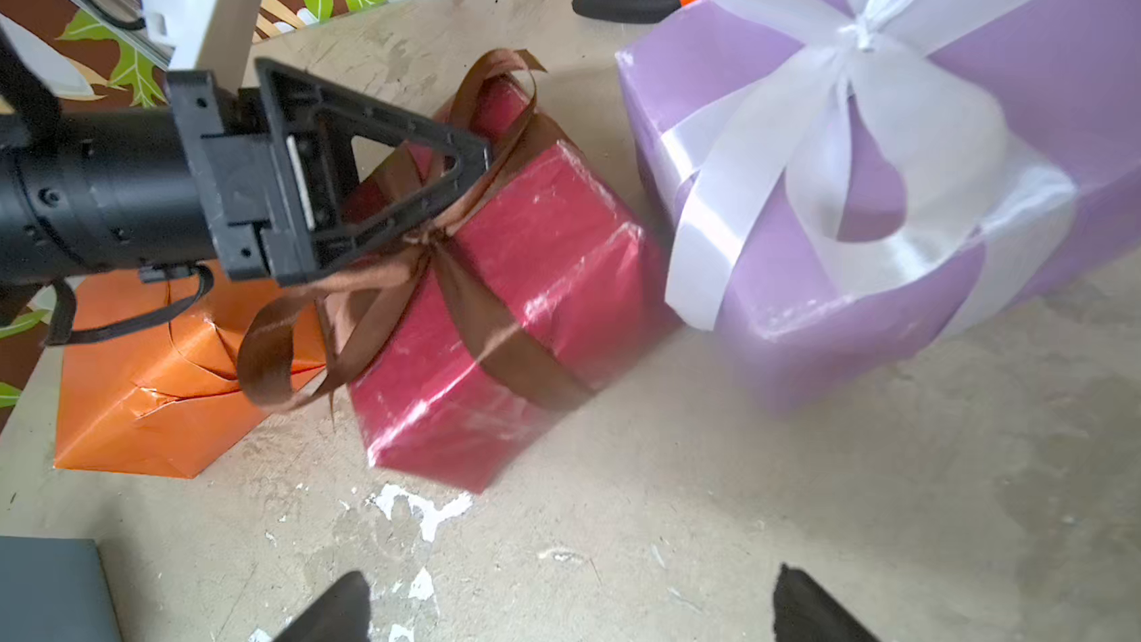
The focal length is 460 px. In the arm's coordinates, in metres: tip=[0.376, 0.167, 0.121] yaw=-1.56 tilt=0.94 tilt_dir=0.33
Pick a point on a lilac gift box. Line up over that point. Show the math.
Lilac gift box: pixel (1097, 63)
Where the gripper would land: (675, 575)
Error right in the image ≈ 0.133 m
Error up in the image ≈ 0.115 m
Image right, in the arm's axes = (cos(yaw), sin(yaw)) = (cos(-1.56), sin(-1.56)) = (0.011, -1.000)
Image up, in the arm's axes = (-sin(yaw), cos(yaw)) = (1.000, 0.011)
Move = error right × image right + error up × image up = 0.133 × (0.011, -1.000) + 0.115 × (1.000, 0.011) = (0.116, -0.132) m
New position = tip + move = (0.376, 0.167) + (0.116, -0.132) = (0.492, 0.035) m
Length of the move = √(0.116² + (-0.132)²) = 0.176 m
Lined up before moving (within 0.02 m)? 0.176 ≥ 0.02, so no
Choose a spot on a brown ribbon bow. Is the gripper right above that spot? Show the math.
Brown ribbon bow: pixel (367, 295)
Where the gripper would land: (675, 575)
Error right in the image ≈ -0.104 m
Error up in the image ≈ 0.099 m
Image right, in the arm's axes = (cos(yaw), sin(yaw)) = (cos(-1.56), sin(-1.56)) = (0.011, -1.000)
Image up, in the arm's axes = (-sin(yaw), cos(yaw)) = (1.000, 0.011)
Move = error right × image right + error up × image up = -0.104 × (0.011, -1.000) + 0.099 × (1.000, 0.011) = (0.098, 0.105) m
New position = tip + move = (0.376, 0.167) + (0.098, 0.105) = (0.474, 0.272) m
Length of the move = √(0.098² + 0.105²) = 0.144 m
Lined up (within 0.02 m)? 0.144 ≥ 0.02, so no
